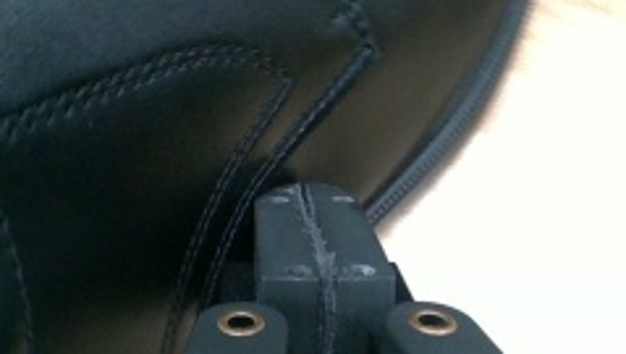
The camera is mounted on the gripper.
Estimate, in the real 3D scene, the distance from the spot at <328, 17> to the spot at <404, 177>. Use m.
The actual distance between the spot at <328, 17> and the spot at <404, 177> is close to 0.056 metres.
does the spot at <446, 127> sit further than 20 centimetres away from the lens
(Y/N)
N
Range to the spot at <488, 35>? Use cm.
Measured from the camera, the spot at <488, 35> is 14.7 centimetres away.
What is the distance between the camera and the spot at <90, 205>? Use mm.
The distance between the lens and the spot at <90, 205> is 77 millimetres.
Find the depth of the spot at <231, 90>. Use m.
The spot at <231, 90> sits 0.087 metres from the camera.
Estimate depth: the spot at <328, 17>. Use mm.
The distance between the lens and the spot at <328, 17> is 95 millimetres.
